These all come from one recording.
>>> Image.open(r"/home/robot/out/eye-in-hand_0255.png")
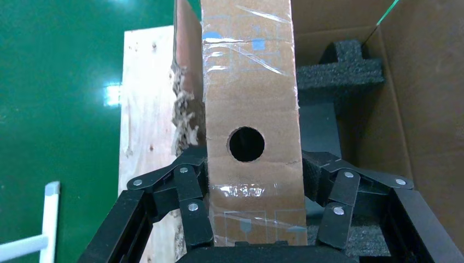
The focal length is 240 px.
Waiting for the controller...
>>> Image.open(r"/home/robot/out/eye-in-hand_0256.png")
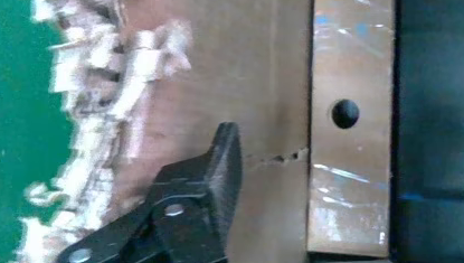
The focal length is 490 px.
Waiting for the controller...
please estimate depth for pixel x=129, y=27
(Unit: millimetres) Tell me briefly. 131 millimetres.
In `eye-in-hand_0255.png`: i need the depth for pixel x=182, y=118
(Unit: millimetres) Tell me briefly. Close to 260 millimetres.
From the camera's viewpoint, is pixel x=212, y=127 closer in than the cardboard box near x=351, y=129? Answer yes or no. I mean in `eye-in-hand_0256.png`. Yes
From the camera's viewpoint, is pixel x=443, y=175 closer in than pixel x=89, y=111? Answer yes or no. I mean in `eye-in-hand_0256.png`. No
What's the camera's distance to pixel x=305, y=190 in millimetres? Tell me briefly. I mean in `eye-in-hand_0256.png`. Roughly 294 millimetres.
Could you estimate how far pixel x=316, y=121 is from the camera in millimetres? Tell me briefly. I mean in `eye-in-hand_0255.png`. Depth: 477 millimetres.
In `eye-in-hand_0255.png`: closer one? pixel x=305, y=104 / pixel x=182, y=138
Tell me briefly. Pixel x=182, y=138 is the nearer one.
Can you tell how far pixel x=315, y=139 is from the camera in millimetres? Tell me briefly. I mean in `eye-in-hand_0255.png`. The camera is 474 millimetres from pixel x=315, y=139.
